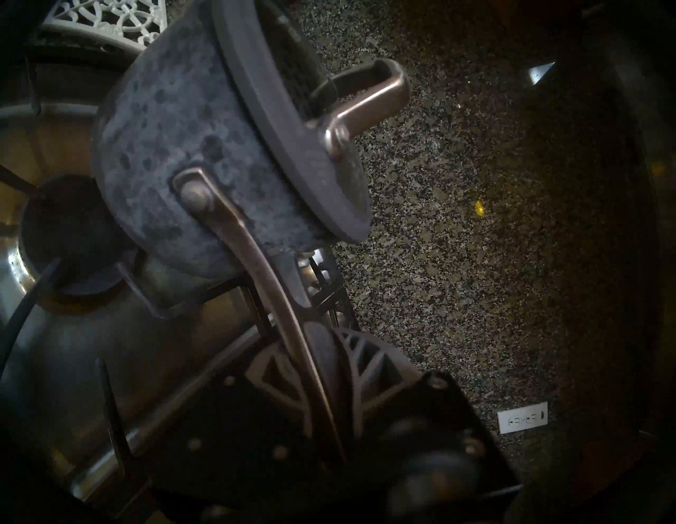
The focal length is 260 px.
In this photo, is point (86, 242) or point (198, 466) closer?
point (198, 466)

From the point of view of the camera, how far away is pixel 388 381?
0.079 m

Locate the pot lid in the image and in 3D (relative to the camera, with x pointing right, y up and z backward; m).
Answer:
[292, 121], at (-0.013, 0.042, -0.075)

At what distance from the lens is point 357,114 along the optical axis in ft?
0.312

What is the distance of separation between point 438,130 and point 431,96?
0.201 feet

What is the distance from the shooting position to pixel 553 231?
0.396 metres

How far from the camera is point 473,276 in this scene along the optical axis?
1.507ft

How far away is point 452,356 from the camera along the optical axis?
505 millimetres

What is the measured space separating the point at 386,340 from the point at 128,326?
1.580 ft

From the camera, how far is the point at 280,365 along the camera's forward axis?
0.085 meters

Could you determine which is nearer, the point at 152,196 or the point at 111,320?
the point at 152,196

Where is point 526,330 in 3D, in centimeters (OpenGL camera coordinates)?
(36.8, -13.5, -44.6)

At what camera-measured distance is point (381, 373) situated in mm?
84

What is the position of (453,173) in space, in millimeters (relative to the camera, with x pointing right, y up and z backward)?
(210, 151, -433)

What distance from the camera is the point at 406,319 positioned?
20.47 inches

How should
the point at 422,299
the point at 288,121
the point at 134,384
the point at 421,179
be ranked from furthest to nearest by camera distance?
the point at 422,299 > the point at 421,179 > the point at 134,384 > the point at 288,121

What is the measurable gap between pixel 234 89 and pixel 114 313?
0.160 meters

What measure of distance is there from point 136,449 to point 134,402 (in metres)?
0.030
